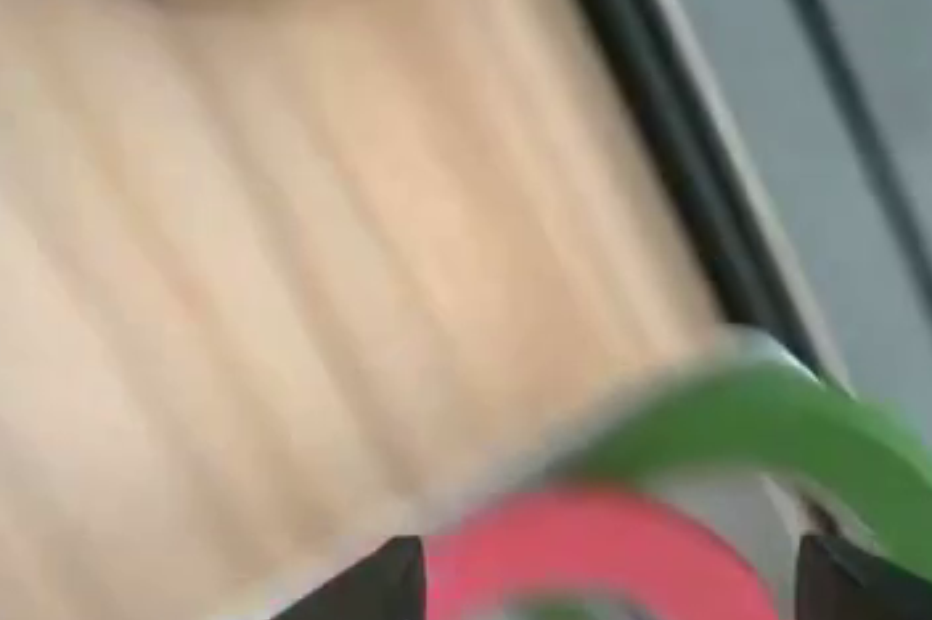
1. sideways offset the green tape located at (814, 459) vs gripper
Measure in centimeters.
5.6 cm to the right to line up with the green tape located at (814, 459).
2. How much farther forward along the gripper's pointing direction is the green tape located at (814, 459) than the fingertips in centimeters?
About 9.5 cm along the axis.
